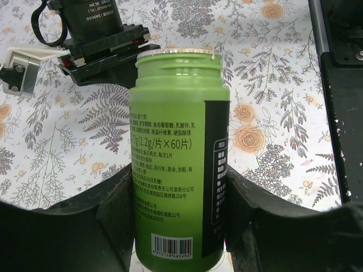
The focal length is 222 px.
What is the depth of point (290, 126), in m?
0.311
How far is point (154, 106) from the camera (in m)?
0.090
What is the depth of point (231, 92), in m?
0.344
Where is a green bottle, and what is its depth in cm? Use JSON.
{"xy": [178, 142], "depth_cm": 9.0}
